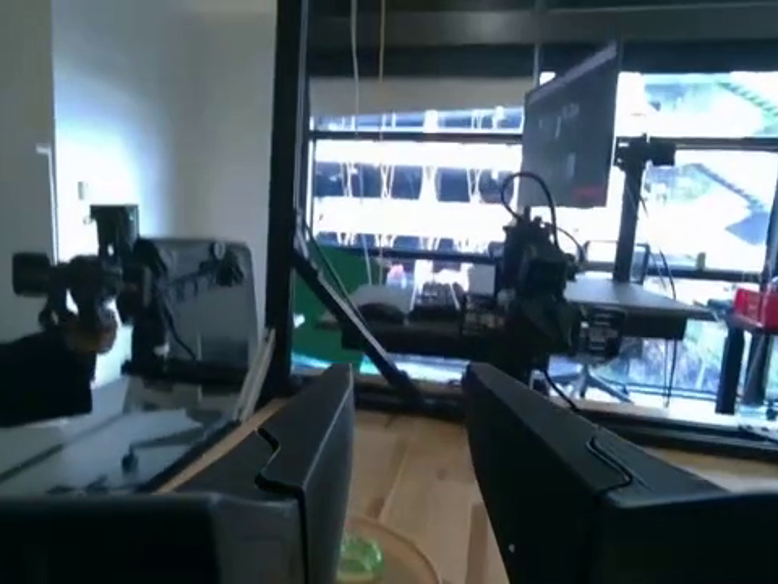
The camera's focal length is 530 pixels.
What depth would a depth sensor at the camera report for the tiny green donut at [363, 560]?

43.4 cm

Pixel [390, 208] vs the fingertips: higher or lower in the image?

Higher

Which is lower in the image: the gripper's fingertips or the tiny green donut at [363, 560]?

The tiny green donut at [363, 560]

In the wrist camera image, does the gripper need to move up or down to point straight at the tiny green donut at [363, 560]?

Down

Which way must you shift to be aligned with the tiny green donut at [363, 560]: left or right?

Left

